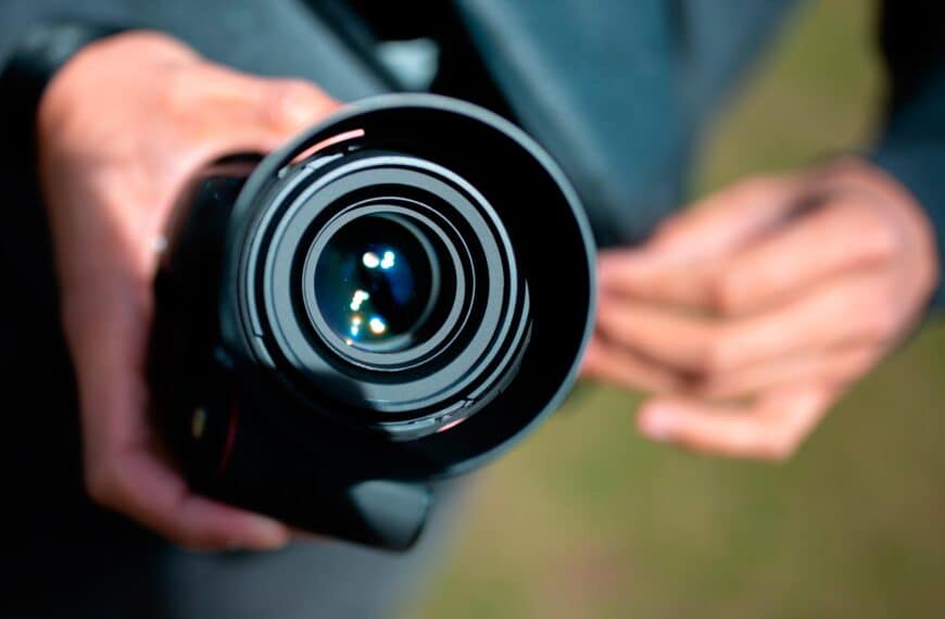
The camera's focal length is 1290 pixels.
- Not the pixel distance, the real one: how far is the camera lens at (377, 282) from the point at (555, 81)?
A. 0.17 m
B. 0.09 m
C. 0.58 m
D. 0.32 m
- B
- how far away is the camera lens from the camera in this shot
A. 0.33 m
B. 0.50 m
C. 0.22 m
- A
- distance camera the point at (647, 135)
A. 1.37 m
B. 0.75 m
C. 0.42 m
- C
- closer one? the point at (555, 81) / the point at (369, 442)
A. the point at (555, 81)
B. the point at (369, 442)
- B
- What distance is the point at (304, 483) from the camera at?
A. 0.31 m
B. 0.18 m
- A
- how far apart the point at (647, 135) and the point at (304, 483)
A. 0.04 m
B. 0.18 m
C. 0.08 m
- B
